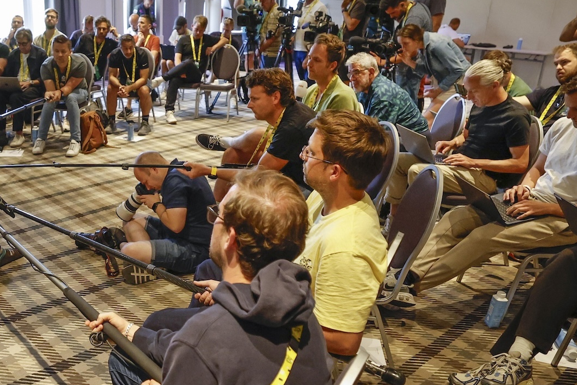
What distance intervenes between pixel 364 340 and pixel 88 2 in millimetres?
8364

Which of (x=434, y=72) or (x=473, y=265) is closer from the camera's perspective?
(x=473, y=265)

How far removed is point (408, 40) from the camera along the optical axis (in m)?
4.56

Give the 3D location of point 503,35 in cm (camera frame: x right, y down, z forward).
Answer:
(344, -255, 988)

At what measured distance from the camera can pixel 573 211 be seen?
2.39m

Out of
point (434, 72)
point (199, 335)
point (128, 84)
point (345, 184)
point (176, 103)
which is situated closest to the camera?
point (199, 335)

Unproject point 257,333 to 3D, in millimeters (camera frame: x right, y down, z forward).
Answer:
(-64, 277, 1086)

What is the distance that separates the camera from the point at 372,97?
3.78 m

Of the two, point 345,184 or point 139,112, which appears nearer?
point 345,184

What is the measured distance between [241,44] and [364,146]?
315 inches

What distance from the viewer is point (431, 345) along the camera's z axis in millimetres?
2814

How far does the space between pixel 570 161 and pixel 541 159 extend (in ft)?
0.96

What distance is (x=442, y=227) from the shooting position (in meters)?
3.08

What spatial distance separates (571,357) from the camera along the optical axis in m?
2.78

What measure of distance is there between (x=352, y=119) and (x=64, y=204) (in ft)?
10.3

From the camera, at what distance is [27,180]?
4.69m

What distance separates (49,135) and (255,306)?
19.1ft

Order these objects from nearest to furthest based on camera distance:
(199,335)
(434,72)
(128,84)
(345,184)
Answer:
(199,335), (345,184), (434,72), (128,84)

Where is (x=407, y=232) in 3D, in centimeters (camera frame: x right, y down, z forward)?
(49, 17, 247)

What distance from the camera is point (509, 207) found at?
2.89m

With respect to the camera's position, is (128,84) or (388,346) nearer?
(388,346)

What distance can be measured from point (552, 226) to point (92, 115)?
4.40m

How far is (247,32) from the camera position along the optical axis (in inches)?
312
